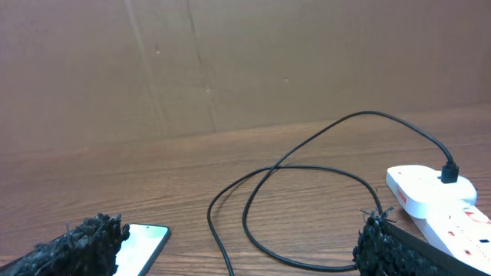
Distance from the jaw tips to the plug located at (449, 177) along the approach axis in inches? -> 6.1 inches
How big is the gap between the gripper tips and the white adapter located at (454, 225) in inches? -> 11.2 inches
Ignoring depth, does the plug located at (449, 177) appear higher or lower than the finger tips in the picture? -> higher
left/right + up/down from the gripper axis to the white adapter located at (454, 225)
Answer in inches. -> right: 8.8 inches / down: 4.8 inches
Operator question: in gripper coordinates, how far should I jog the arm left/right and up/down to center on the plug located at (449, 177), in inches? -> right: 8.8 inches / down: 3.2 inches
